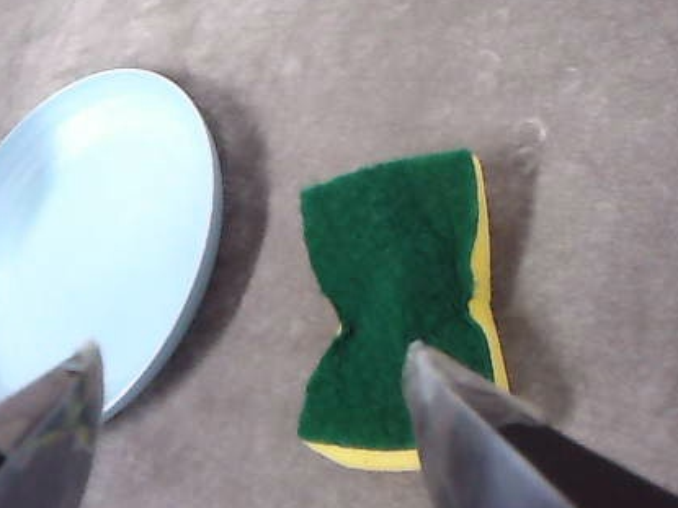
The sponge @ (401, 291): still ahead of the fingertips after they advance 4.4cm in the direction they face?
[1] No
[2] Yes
2
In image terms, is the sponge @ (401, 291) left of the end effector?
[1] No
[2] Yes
1
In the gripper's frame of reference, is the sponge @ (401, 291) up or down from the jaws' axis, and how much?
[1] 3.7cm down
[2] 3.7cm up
1
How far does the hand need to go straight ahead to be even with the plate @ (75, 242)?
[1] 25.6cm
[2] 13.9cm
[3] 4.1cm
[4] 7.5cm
1
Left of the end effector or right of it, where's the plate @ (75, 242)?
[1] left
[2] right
1
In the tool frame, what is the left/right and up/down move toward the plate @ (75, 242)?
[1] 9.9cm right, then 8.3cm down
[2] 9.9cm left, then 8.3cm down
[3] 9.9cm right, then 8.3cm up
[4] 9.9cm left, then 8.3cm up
2
